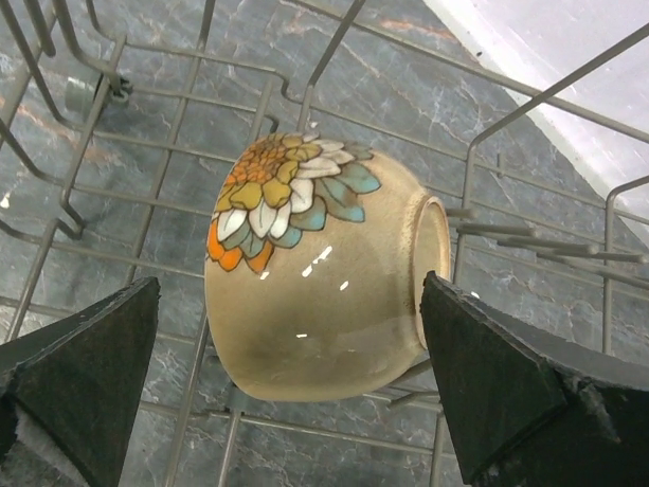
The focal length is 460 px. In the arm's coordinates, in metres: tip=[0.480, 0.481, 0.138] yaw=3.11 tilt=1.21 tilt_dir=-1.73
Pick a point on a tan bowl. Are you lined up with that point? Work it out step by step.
Tan bowl: at (328, 230)
Where the gripper would land if it went straight down: (289, 285)
Offset right in the image ≈ 0.009 m
Offset up in the image ≈ 0.016 m
Image right, in the arm's axes = (cos(yaw), sin(yaw)) = (cos(3.11), sin(3.11)) = (-1.000, 0.032)
Image up, in the arm's axes = (-sin(yaw), cos(yaw)) = (-0.032, -1.000)
Move = offset right × image right + offset up × image up = 0.009 × (-1.000, 0.032) + 0.016 × (-0.032, -1.000) = (-0.010, -0.016) m
Target = tip + move = (0.480, 0.481) + (-0.010, -0.016) = (0.470, 0.465) m
Distance to move = √((-0.010)² + (-0.016)²) = 0.019 m
Lined up (within 0.02 m)? 0.019 < 0.02, so yes
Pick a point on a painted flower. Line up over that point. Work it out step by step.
Painted flower: at (298, 180)
Where the gripper would land if it went straight down: (289, 285)
Offset right in the image ≈ 0.001 m
Offset up in the image ≈ 0.034 m
Image right, in the arm's axes = (cos(yaw), sin(yaw)) = (cos(3.11), sin(3.11)) = (-1.000, 0.032)
Image up, in the arm's axes = (-sin(yaw), cos(yaw)) = (-0.032, -1.000)
Move = offset right × image right + offset up × image up = 0.001 × (-1.000, 0.032) + 0.034 × (-0.032, -1.000) = (-0.002, -0.034) m
Target = tip + move = (0.480, 0.481) + (-0.002, -0.034) = (0.478, 0.447) m
Distance to move = √((-0.002)² + (-0.034)²) = 0.034 m
Lined up before moving (within 0.02 m)? 0.034 ≥ 0.02, so no
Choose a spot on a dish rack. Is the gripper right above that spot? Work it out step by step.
Dish rack: at (36, 73)
Where the gripper would land if it went straight down: (289, 285)
Offset right in the image ≈ -0.094 m
Offset up in the image ≈ 0.085 m
Image right, in the arm's axes = (cos(yaw), sin(yaw)) = (cos(3.11), sin(3.11)) = (-1.000, 0.032)
Image up, in the arm's axes = (-sin(yaw), cos(yaw)) = (-0.032, -1.000)
Move = offset right × image right + offset up × image up = -0.094 × (-1.000, 0.032) + 0.085 × (-0.032, -1.000) = (0.091, -0.088) m
Target = tip + move = (0.480, 0.481) + (0.091, -0.088) = (0.571, 0.393) m
Distance to move = √(0.091² + (-0.088)²) = 0.127 m
Lined up (within 0.02 m)? 0.127 ≥ 0.02, so no
